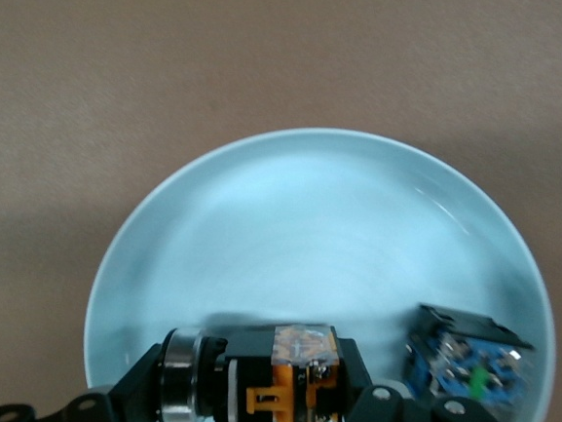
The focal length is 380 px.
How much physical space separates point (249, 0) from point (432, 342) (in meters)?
0.15

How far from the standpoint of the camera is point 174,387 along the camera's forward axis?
0.13 meters

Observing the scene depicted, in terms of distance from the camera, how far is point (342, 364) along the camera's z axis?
13.2cm

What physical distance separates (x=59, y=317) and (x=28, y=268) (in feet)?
0.09

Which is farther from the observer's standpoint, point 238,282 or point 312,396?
point 238,282

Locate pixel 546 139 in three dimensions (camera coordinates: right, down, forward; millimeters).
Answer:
(109, -29, 155)

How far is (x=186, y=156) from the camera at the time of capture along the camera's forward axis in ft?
0.53

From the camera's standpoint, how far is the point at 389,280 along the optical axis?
16.0 cm

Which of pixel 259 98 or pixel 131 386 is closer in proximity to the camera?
pixel 131 386

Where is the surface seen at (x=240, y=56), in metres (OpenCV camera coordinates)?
(-0.017, -0.064, 0.155)

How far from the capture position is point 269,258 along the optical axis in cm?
16.0

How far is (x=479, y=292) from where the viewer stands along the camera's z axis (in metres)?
0.16

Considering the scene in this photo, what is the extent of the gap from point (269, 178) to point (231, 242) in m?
0.03

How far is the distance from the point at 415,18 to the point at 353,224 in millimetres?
86

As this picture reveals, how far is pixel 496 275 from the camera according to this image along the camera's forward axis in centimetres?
15.3

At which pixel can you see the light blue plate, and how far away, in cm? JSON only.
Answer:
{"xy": [303, 219], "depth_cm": 15.7}

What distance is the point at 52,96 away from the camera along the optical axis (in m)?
0.16

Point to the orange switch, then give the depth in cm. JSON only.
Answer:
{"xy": [289, 379], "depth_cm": 12.3}
